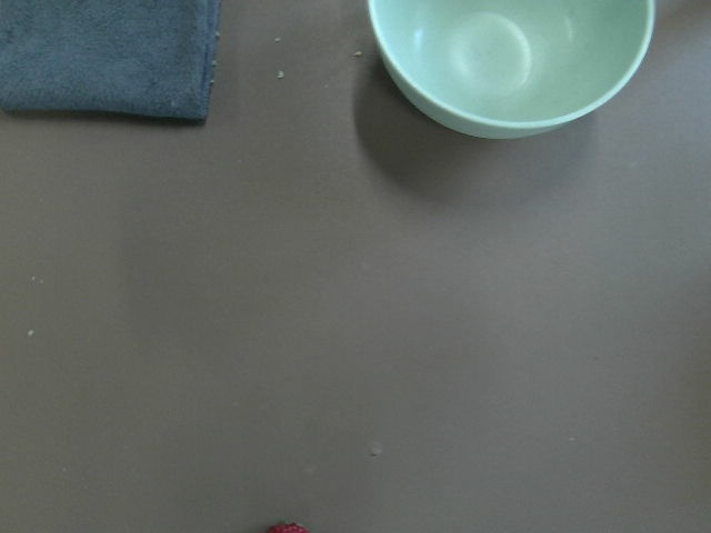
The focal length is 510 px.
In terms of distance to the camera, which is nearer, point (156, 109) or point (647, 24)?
point (647, 24)

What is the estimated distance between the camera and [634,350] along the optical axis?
0.892ft

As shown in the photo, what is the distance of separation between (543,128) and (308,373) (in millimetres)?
164

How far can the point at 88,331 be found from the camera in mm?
268

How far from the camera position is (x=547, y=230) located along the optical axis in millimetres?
281

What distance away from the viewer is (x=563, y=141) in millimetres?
289

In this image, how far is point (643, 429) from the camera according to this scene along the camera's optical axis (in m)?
0.266

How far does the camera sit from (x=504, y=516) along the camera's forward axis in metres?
0.258

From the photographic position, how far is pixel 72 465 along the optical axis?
258mm

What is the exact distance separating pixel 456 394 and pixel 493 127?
0.441ft

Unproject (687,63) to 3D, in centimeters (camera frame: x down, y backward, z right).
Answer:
(-11.7, -29.7, 19.2)

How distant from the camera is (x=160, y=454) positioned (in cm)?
25.9

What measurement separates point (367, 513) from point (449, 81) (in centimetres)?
23.2

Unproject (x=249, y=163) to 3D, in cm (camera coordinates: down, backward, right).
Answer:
(-5.6, -28.3, -5.9)

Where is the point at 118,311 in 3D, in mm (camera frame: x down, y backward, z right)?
(25, -270, -125)

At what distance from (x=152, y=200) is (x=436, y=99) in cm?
15.9

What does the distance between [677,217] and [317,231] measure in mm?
198

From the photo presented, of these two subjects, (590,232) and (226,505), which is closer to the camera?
(226,505)

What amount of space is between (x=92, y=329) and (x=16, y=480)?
8.2 cm

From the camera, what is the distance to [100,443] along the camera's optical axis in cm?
26.0

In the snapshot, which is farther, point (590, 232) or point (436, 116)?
point (590, 232)
